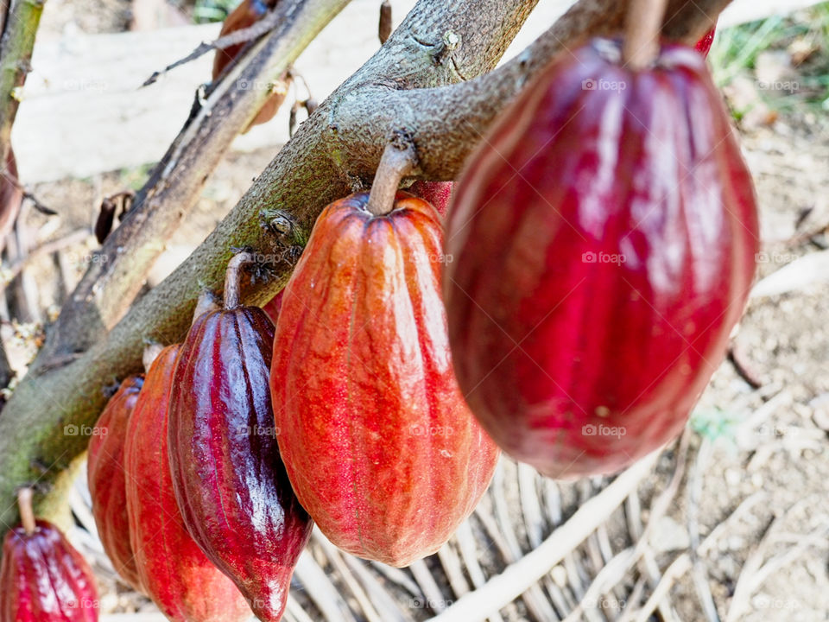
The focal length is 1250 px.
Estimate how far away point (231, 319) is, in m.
0.608
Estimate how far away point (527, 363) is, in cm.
41.9
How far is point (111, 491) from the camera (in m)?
0.726
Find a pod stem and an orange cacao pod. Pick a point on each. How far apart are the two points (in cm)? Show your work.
Pod stem: at (391, 174), depth ≈ 51.2 cm
Orange cacao pod: at (374, 387), depth ≈ 52.0 cm
Gap in the image plane ≈ 8.8 cm
Depth gap = 52.0 - 51.2 = 0.8 cm
Total distance = √(gap in the image plane² + depth gap²) = √(8.8² + 0.8²) = 8.8 cm
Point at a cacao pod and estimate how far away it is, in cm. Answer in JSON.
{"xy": [599, 257], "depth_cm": 40.6}
